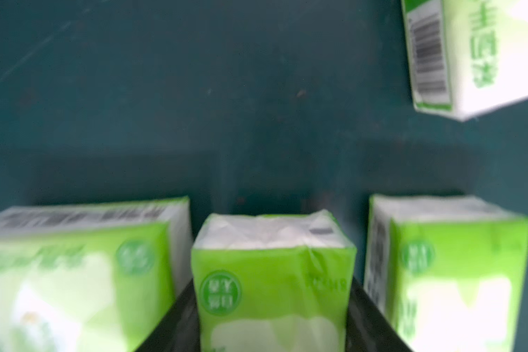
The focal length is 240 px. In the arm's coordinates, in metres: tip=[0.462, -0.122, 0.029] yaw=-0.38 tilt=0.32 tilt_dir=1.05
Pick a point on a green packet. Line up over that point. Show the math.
Green packet: at (269, 243)
Spot straight below the gripper: (274, 279)
Error right in the image ≈ -0.003 m
Error up in the image ≈ 0.026 m
Image right, in the arm's axes = (cos(yaw), sin(yaw)) = (cos(-0.38), sin(-0.38)) = (0.929, -0.371)
Image up, in the arm's axes = (-sin(yaw), cos(yaw)) = (0.371, 0.929)
Move = error right * image right + error up * image up = -0.003 * (0.929, -0.371) + 0.026 * (0.371, 0.929) = (0.007, 0.025) m
Target = tip + move = (0.462, -0.122) + (0.007, 0.025) = (0.469, -0.097) m
Length of the move = sqrt(0.007^2 + 0.025^2) = 0.026 m
Already lined up (within 0.02 m)? 0.026 >= 0.02, so no
